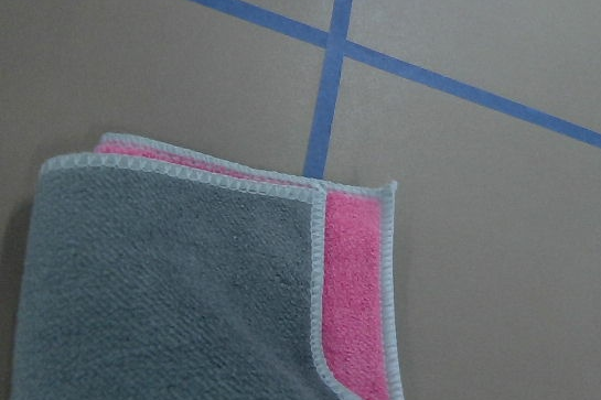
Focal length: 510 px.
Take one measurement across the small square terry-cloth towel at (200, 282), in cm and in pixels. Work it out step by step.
Physical size ~ 14.3 cm
Edge pixels: (23, 282), (393, 282)
Apparent size = 393 - 23 = 370 px
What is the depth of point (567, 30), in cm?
34.6
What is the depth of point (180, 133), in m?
0.223
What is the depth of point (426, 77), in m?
0.286
